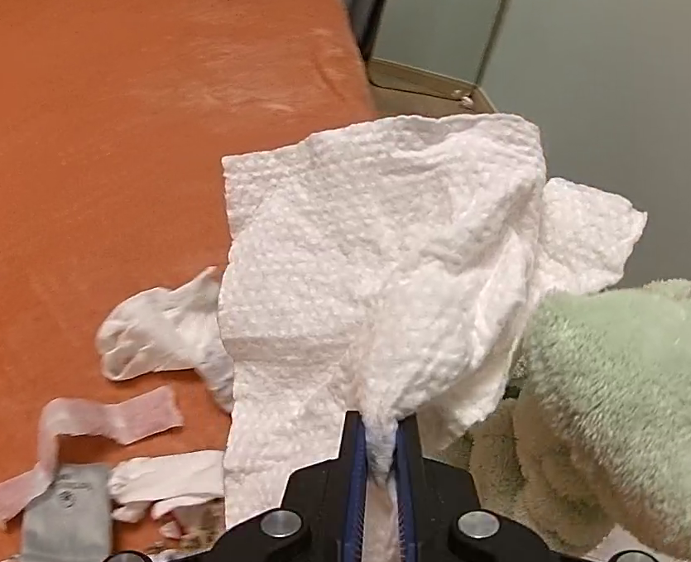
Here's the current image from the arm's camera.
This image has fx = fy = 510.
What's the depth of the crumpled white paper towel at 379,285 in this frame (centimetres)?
The depth is 13.9 cm.
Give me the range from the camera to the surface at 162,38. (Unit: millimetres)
Estimated at 847 mm.
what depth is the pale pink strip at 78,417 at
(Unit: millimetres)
It's about 333 mm away.
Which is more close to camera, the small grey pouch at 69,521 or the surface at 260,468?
That's the surface at 260,468.
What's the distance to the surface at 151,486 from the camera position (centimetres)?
Estimated at 30.9 cm.
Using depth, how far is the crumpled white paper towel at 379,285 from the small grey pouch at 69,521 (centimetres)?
They're about 30.5 cm apart.
